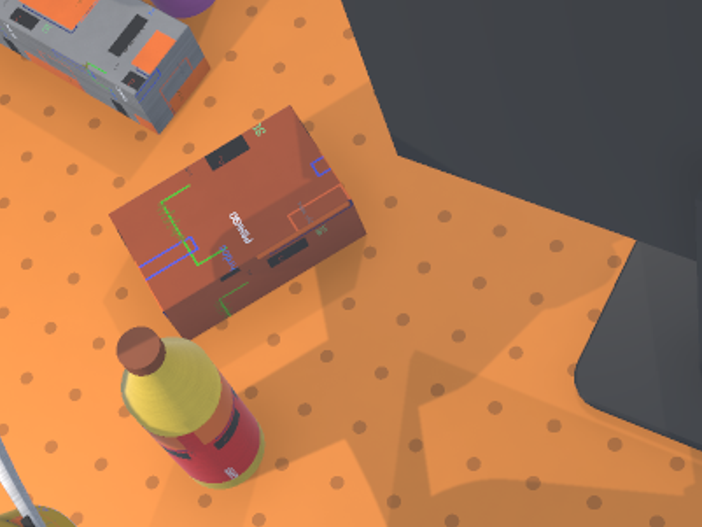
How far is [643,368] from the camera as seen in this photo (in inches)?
47.15

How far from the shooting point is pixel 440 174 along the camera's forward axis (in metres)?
1.309

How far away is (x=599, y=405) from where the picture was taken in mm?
1193

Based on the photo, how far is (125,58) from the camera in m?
1.334

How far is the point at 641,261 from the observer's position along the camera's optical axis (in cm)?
123.3

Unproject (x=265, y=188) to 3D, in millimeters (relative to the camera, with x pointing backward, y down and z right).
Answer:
(-1262, -58, -66)

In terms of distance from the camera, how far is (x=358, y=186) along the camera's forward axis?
1.320 metres

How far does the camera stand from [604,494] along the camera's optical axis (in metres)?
1.174

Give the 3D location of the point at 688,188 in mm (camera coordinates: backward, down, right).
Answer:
(-1003, -45, 204)

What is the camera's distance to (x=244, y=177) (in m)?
1.270

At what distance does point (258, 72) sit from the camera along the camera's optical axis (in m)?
1.385
